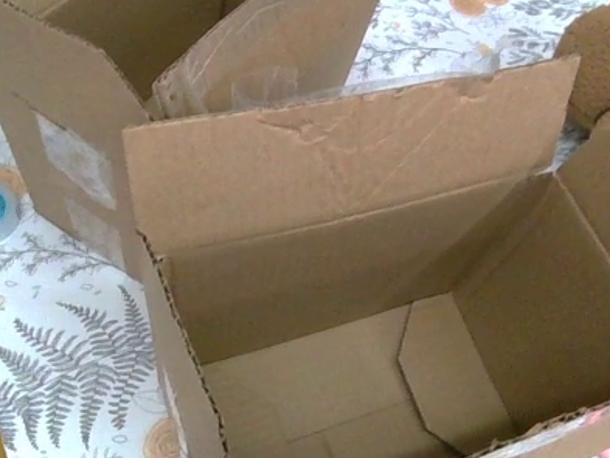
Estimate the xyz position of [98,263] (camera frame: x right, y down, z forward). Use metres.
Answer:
(-0.152, 0.025, 0.442)

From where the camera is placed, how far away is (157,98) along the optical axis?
0.814ft

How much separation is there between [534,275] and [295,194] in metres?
0.178

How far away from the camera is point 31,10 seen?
32.6cm

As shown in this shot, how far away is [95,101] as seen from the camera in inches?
10.47

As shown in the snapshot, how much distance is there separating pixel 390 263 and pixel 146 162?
179 mm

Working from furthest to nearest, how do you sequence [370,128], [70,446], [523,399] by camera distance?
[523,399] → [70,446] → [370,128]

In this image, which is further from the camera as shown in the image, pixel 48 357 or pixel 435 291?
pixel 435 291

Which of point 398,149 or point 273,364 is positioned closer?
point 398,149

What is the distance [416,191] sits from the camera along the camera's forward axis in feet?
1.021

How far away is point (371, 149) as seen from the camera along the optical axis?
0.284 m

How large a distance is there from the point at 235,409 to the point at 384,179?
20.1 centimetres

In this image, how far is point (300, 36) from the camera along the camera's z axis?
12.75 inches

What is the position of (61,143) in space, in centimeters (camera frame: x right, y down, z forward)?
(-13.0, -4.5, 31.7)

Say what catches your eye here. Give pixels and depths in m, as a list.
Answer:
- box (413, 360): 0.439 m

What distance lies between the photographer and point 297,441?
0.402m

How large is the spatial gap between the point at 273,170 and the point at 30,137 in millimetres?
161

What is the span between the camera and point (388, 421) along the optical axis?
0.420 metres
